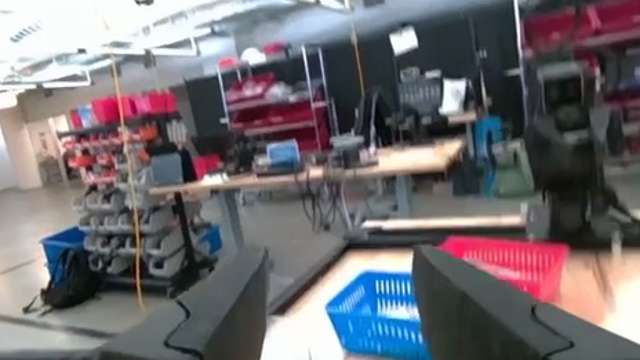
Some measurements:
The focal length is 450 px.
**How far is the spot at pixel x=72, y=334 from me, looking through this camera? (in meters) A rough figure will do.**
About 2.7 meters.

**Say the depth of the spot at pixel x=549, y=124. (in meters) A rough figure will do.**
That's 0.5 meters.

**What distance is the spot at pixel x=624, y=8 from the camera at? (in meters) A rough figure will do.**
About 3.9 meters.

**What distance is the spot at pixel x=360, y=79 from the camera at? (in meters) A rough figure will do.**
That's 5.1 meters.

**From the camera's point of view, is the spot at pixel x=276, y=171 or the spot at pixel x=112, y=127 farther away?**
The farther one is the spot at pixel x=112, y=127.

